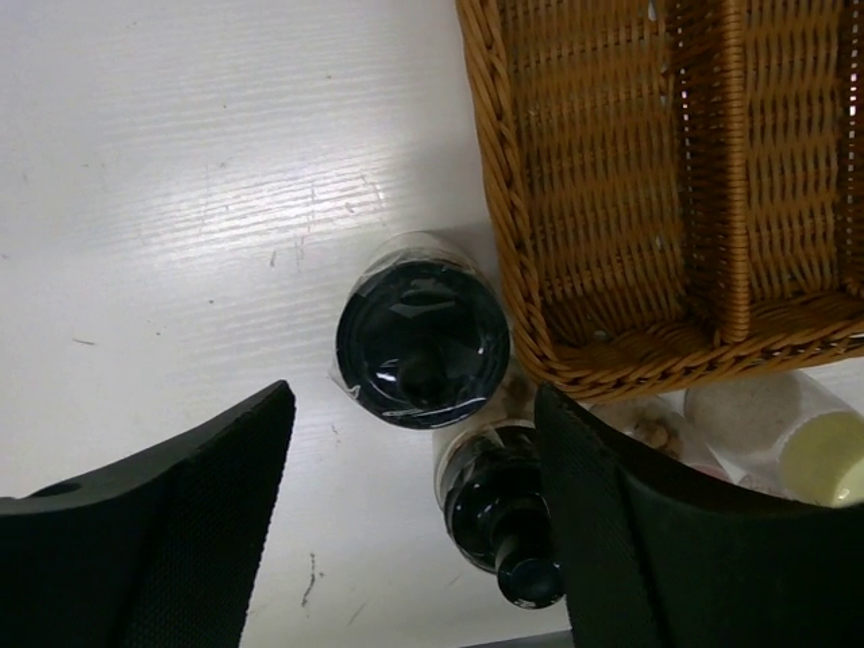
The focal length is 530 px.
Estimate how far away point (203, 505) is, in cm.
9.3
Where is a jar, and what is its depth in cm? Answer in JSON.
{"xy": [778, 425], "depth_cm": 24.5}
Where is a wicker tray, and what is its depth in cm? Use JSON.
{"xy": [672, 172], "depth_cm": 27.1}
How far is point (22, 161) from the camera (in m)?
0.266
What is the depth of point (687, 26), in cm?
24.0
